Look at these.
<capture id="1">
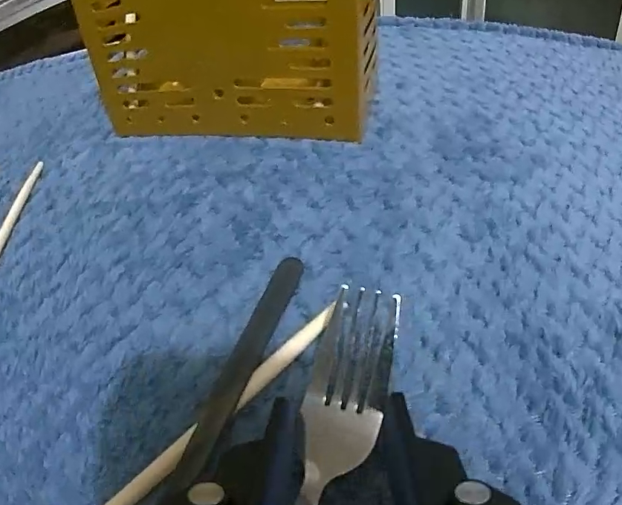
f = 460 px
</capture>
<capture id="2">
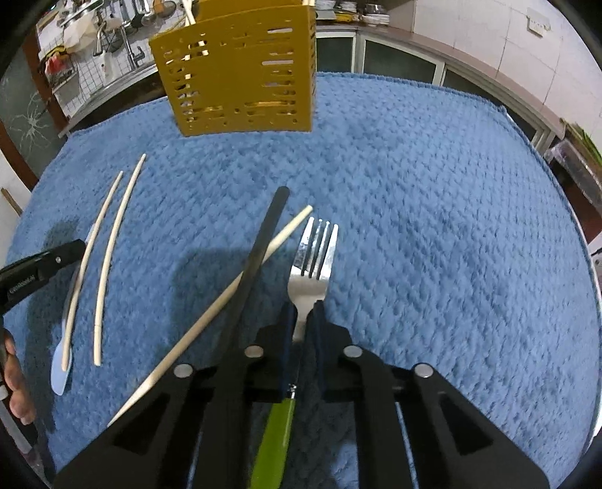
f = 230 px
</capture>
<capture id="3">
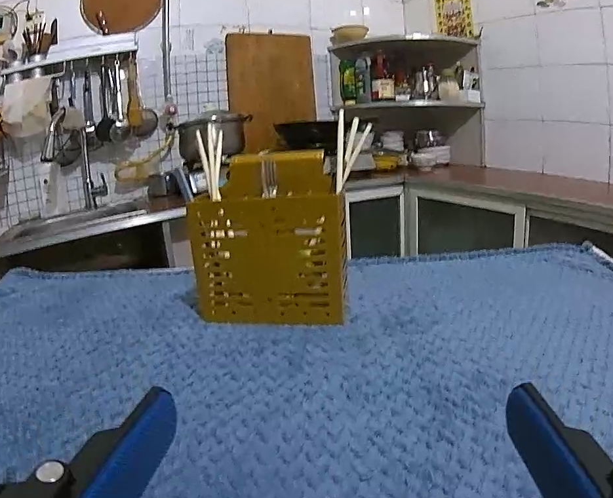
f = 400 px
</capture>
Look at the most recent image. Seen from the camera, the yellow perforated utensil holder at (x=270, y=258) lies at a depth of 37.9 cm.
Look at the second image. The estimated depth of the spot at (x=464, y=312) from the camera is 11.7 cm.
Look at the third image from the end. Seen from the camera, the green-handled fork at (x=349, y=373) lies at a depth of 12.8 cm.
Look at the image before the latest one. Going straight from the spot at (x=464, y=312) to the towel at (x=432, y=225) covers 6.6 cm.
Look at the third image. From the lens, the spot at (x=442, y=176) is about 141.7 cm away.
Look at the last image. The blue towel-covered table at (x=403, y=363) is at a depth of 30.8 cm.
